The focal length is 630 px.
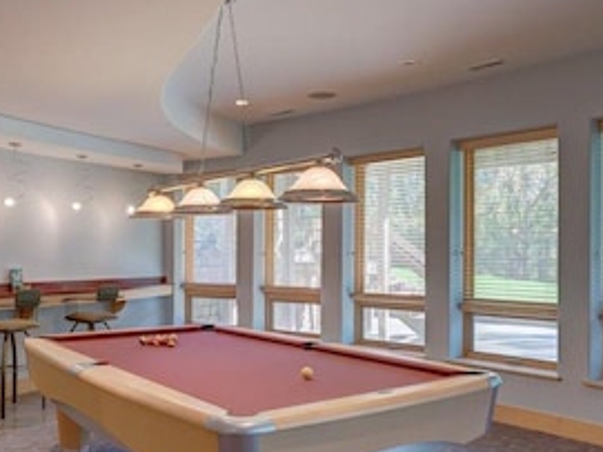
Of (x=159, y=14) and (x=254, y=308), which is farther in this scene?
(x=254, y=308)

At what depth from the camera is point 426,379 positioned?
117 inches

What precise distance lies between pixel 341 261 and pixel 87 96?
289cm

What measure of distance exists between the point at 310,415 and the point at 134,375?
111cm

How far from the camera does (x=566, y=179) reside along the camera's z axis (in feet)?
15.8

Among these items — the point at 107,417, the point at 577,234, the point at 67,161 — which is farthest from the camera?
the point at 67,161

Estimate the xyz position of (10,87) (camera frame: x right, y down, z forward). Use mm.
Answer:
(-2136, -1007, 4587)

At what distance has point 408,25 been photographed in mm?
4055

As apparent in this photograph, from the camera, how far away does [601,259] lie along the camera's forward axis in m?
4.72

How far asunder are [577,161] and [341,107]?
7.99 ft

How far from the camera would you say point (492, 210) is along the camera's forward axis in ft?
17.8

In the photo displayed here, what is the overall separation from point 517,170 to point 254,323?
3465 mm

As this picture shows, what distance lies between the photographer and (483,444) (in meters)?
4.54

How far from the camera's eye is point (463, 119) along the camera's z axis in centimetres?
546

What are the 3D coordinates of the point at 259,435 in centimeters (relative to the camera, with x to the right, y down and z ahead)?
(-15, 72, 213)

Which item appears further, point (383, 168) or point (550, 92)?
point (383, 168)

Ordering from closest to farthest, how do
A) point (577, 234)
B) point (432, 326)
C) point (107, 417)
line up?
point (107, 417), point (577, 234), point (432, 326)

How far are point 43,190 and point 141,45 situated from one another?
3.64 metres

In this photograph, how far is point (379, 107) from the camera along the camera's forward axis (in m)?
6.11

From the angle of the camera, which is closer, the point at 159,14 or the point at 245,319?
the point at 159,14

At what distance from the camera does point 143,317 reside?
7.83 m

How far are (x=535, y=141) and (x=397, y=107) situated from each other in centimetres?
135

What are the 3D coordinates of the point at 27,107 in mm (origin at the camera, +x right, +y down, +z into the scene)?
(-2285, -980, 5224)
